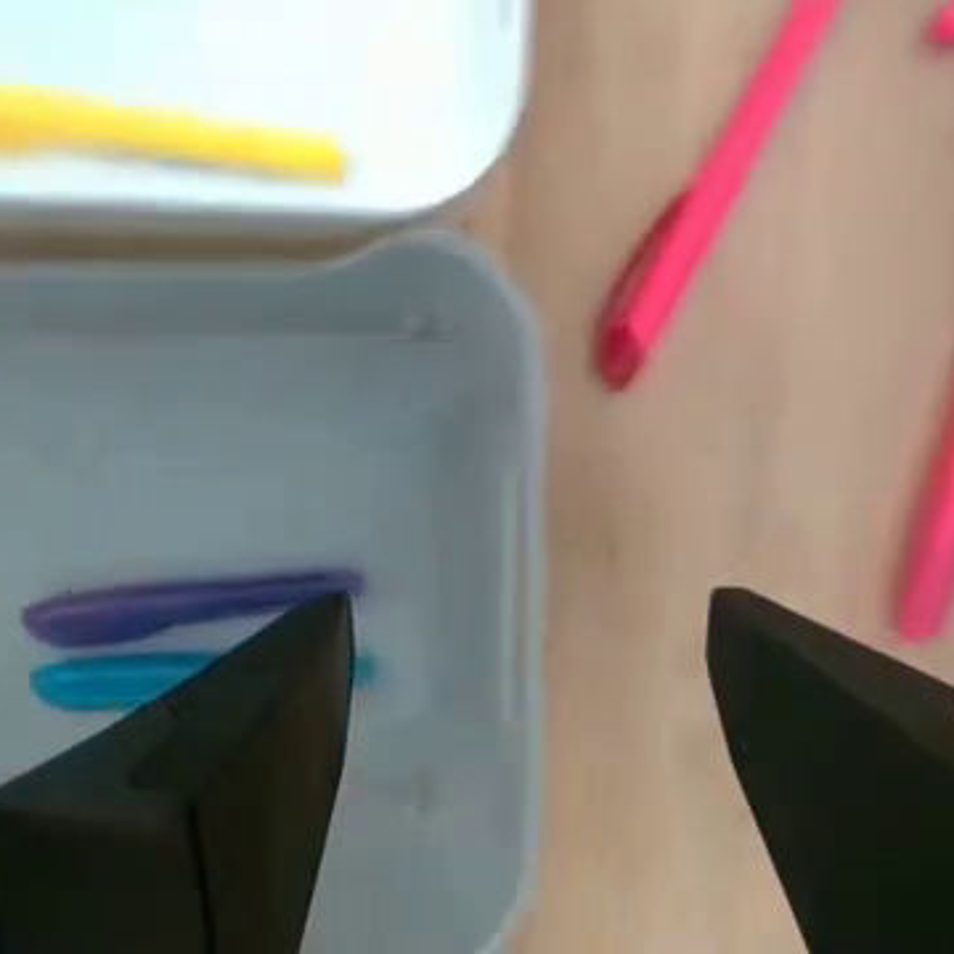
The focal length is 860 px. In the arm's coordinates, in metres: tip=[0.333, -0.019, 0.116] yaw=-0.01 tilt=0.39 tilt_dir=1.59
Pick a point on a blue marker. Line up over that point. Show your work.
Blue marker: pixel (123, 682)
Where the gripper would land: (516, 595)
Error right in the image ≈ -0.102 m
Error up in the image ≈ -0.028 m
Image right, in the arm's axes = (cos(yaw), sin(yaw)) = (cos(-0.01), sin(-0.01)) = (1.000, -0.010)
Image up, in the arm's axes = (-sin(yaw), cos(yaw)) = (0.010, 1.000)
Move = error right × image right + error up × image up = -0.102 × (1.000, -0.010) + (-0.028) × (0.010, 1.000) = (-0.102, -0.027) m
New position = tip + move = (0.333, -0.019) + (-0.102, -0.027) = (0.231, -0.046) m
Distance to move = √((-0.102)² + (-0.027)²) = 0.106 m
Lined up before moving (within 0.02 m)? 0.106 ≥ 0.02, so no
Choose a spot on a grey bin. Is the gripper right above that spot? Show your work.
Grey bin: pixel (480, 478)
Where the gripper would land: (516, 595)
Error right in the image ≈ -0.006 m
Error up in the image ≈ 0.026 m
Image right, in the arm's axes = (cos(yaw), sin(yaw)) = (cos(-0.01), sin(-0.01)) = (1.000, -0.010)
Image up, in the arm's axes = (-sin(yaw), cos(yaw)) = (0.010, 1.000)
Move = error right × image right + error up × image up = -0.006 × (1.000, -0.010) + 0.026 × (0.010, 1.000) = (-0.006, 0.026) m
New position = tip + move = (0.333, -0.019) + (-0.006, 0.026) = (0.327, 0.007) m
Distance to move = √((-0.006)² + 0.026²) = 0.027 m
Lined up (within 0.02 m)? 0.027 ≥ 0.02, so no
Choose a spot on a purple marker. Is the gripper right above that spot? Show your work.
Purple marker: pixel (192, 608)
Where the gripper would land: (516, 595)
Error right in the image ≈ -0.084 m
Error up in the image ≈ -0.008 m
Image right, in the arm's axes = (cos(yaw), sin(yaw)) = (cos(-0.01), sin(-0.01)) = (1.000, -0.010)
Image up, in the arm's axes = (-sin(yaw), cos(yaw)) = (0.010, 1.000)
Move = error right × image right + error up × image up = -0.084 × (1.000, -0.010) + (-0.008) × (0.010, 1.000) = (-0.084, -0.007) m
New position = tip + move = (0.333, -0.019) + (-0.084, -0.007) = (0.249, -0.026) m
Distance to move = √((-0.084)² + (-0.007)²) = 0.084 m
Lined up (within 0.02 m)? 0.084 ≥ 0.02, so no
